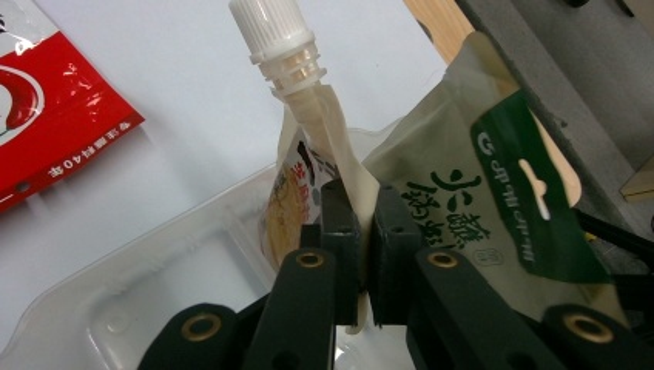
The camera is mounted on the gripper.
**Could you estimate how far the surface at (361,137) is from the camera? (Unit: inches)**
around 11.0 in

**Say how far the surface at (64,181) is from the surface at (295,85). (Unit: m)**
around 0.211 m

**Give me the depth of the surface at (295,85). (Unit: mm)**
around 87 mm

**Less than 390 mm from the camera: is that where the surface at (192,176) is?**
yes

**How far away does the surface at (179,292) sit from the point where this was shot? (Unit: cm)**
around 22.0 cm

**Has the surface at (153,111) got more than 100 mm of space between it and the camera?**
yes

